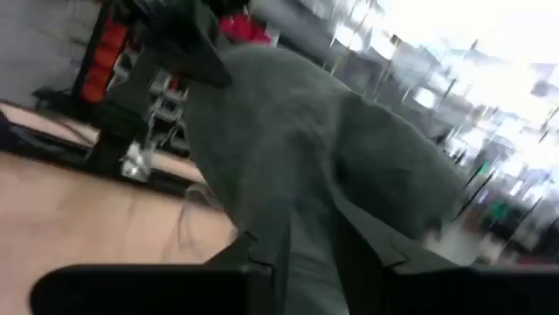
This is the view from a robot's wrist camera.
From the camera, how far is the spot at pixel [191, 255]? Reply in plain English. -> Estimated at 0.5 m.
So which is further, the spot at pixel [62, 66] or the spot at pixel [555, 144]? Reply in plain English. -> The spot at pixel [555, 144], I'd say.
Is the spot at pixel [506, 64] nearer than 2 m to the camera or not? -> no
